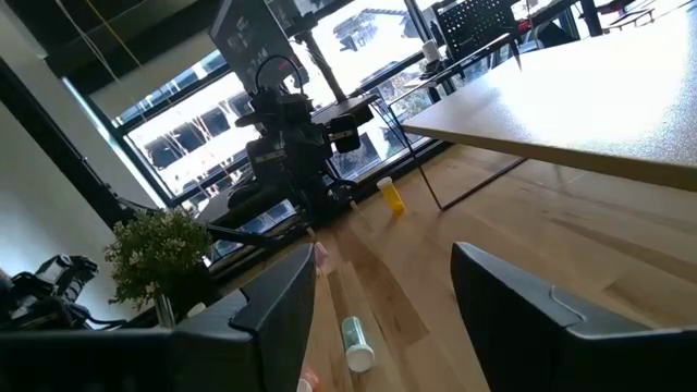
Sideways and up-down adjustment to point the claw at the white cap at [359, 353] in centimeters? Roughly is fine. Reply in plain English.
The alignment correction needed for the white cap at [359, 353] in the gripper's own frame is 1 centimetre to the left and 20 centimetres down.
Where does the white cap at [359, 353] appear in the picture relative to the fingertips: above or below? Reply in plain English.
The white cap at [359, 353] appears below the fingertips in the picture.
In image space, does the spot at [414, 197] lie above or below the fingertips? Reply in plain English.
The spot at [414, 197] appears above the fingertips in the frame.
